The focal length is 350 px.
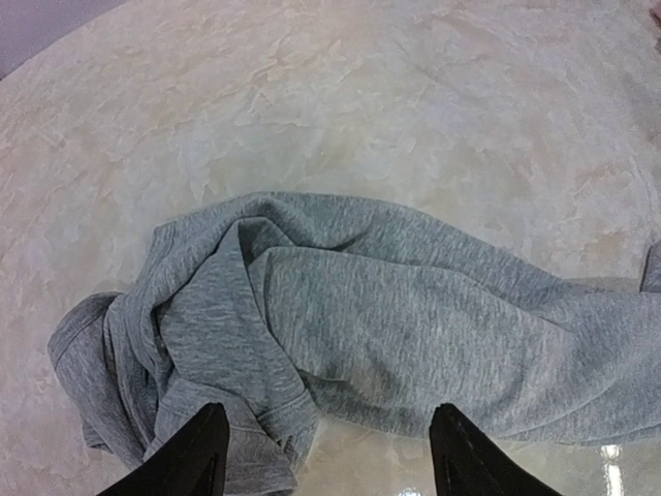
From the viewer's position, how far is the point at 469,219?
0.691ft

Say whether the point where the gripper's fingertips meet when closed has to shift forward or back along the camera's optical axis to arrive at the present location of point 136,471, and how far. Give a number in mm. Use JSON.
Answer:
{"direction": "back", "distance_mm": 37}

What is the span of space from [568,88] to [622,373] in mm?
230

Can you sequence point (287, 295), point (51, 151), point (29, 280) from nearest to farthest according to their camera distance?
point (287, 295)
point (29, 280)
point (51, 151)

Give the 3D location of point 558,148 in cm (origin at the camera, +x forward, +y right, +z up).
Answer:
(22.0, 17.4, 7.1)

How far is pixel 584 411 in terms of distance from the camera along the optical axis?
5.72 inches

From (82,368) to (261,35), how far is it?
28.8cm

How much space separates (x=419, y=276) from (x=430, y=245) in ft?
0.084

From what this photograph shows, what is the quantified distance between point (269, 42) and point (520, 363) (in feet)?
0.972

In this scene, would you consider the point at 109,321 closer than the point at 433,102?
Yes

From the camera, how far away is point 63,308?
0.213m

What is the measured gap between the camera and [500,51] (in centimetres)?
24.8

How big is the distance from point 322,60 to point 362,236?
0.148 m

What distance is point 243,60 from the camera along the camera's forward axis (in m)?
0.259

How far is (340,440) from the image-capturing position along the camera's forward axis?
18.1 cm

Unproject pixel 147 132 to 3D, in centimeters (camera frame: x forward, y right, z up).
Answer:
(24.7, -14.5, 8.8)

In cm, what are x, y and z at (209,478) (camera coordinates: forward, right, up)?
(7.7, -3.2, -6.4)

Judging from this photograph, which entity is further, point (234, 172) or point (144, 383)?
point (234, 172)

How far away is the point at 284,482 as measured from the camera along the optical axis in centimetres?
13.8

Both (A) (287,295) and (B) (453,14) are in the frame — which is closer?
(A) (287,295)

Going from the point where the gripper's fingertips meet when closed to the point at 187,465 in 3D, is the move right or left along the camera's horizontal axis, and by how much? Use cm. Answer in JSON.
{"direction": "left", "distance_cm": 3.2}

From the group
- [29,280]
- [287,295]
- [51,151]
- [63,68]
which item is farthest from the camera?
[63,68]

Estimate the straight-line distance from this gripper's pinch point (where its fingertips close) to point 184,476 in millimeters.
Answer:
45

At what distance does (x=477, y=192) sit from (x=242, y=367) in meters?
0.176

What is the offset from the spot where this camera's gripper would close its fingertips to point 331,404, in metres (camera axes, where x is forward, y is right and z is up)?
(0.087, 0.001, -0.036)

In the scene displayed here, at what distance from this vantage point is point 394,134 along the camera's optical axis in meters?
0.230

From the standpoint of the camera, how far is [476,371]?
0.532ft
